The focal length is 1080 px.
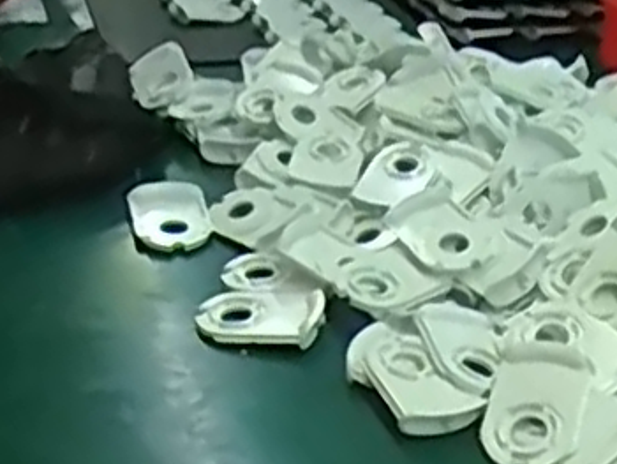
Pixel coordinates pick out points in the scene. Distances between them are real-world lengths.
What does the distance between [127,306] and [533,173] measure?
1.101ft

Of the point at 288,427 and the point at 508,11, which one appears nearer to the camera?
the point at 288,427

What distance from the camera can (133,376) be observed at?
67.7 cm

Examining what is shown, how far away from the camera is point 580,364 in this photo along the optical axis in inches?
25.67

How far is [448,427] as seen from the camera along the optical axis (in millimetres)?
634

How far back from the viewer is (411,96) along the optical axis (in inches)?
39.21

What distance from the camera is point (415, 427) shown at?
0.631 metres

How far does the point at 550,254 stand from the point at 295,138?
282 millimetres

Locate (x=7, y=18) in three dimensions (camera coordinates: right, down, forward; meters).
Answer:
(-0.351, -0.249, 1.294)

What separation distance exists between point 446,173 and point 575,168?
4.25 inches

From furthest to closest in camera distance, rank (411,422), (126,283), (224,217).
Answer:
(224,217)
(126,283)
(411,422)

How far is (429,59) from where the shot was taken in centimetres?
104.0

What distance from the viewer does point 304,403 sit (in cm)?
67.1

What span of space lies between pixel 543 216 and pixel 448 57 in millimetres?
293

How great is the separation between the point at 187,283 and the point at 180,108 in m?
0.286

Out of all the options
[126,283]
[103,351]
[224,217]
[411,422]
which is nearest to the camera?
[411,422]

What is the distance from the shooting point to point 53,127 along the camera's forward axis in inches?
34.51

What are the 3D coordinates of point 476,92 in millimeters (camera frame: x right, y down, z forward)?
(149, -123, 952)

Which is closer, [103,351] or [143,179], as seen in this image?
[103,351]

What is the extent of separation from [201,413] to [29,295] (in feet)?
0.565

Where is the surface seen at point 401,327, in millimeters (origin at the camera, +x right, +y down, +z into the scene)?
(61, 63, 706)

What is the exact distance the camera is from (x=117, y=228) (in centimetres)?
85.2
